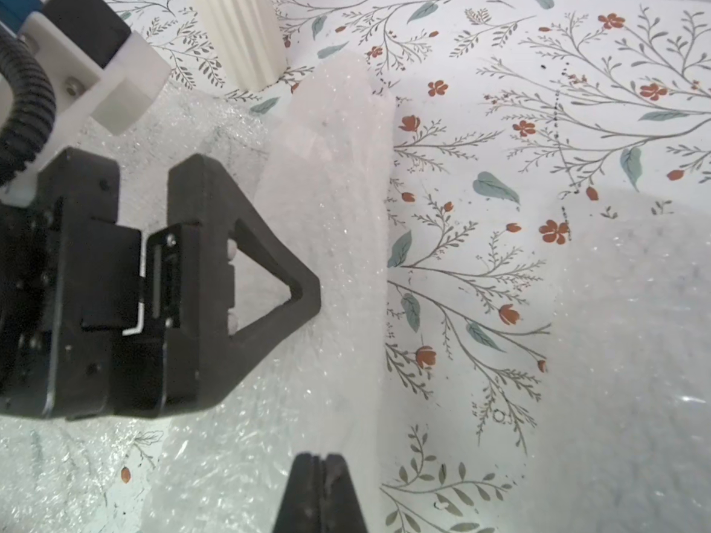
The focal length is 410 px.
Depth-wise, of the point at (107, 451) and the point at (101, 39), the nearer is the point at (101, 39).
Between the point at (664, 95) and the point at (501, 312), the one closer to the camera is the point at (501, 312).
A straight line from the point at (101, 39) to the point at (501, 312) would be 9.2 inches long.
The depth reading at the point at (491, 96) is 12.6 inches.
